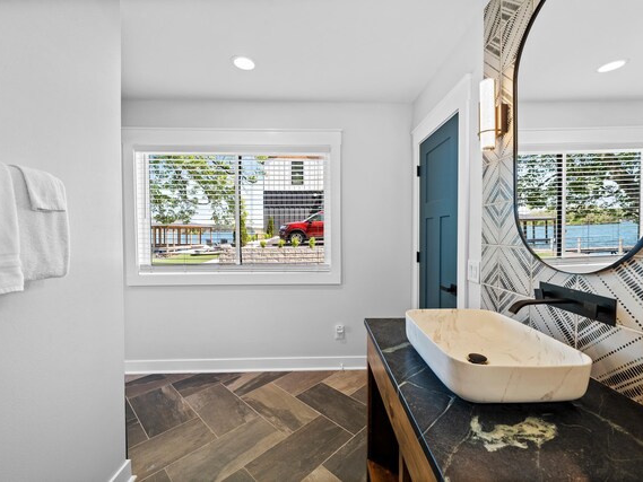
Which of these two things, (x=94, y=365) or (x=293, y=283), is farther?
(x=293, y=283)

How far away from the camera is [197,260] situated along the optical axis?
2701 millimetres

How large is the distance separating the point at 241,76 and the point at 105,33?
97 centimetres

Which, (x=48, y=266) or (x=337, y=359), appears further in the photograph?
(x=337, y=359)

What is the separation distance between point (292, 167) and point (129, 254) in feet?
5.23

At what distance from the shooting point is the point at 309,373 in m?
2.63

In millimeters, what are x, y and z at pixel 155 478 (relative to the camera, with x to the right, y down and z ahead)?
(-847, 1215, 1565)

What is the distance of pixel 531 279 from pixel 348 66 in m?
1.74

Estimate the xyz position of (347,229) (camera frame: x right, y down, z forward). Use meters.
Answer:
(0.23, -0.10, 2.66)

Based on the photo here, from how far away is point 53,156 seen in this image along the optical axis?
1.13m

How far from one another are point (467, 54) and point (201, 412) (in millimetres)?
2799

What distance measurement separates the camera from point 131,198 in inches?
104

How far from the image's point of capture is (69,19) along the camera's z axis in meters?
1.19

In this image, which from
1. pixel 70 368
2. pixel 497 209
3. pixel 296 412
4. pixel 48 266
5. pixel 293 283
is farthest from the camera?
pixel 293 283

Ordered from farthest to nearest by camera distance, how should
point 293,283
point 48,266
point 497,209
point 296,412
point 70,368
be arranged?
point 293,283
point 296,412
point 497,209
point 70,368
point 48,266

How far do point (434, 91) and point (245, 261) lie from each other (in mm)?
2025

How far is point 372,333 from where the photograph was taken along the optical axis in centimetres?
132

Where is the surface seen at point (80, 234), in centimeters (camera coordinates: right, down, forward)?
(-98, -3, 126)

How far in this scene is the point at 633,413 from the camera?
2.42 ft

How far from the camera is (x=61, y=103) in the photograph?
3.80ft

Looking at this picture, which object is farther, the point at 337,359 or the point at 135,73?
the point at 337,359

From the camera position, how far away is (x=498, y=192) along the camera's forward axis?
1394 mm

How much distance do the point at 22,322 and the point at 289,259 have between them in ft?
6.04
